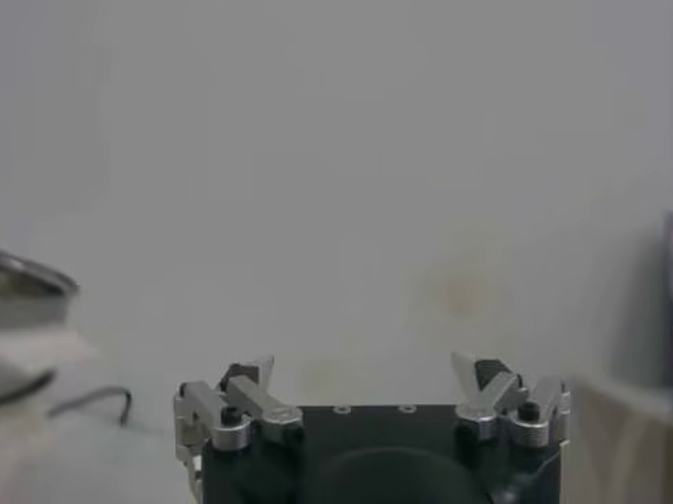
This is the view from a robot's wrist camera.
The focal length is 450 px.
Q1. How much distance separates the camera from point column 240, row 36? [inches] No need to be exact. Just the number.
A1. 27

Q2. depth from camera for point column 283, row 232
[inches] No need to be exact. Just the number.
A2. 27

Q3. Estimate the camera's range to point column 232, row 333. [inches] No need to be exact. Just the number.
A3. 26

Q4. What's the depth of point column 228, row 119 in this frame? [inches] No need to be exact. Just the number.
A4. 27

Q5. Between point column 240, row 36 and point column 283, row 232, what's the distance? [inches] No need to be exact. Just the number.
A5. 12

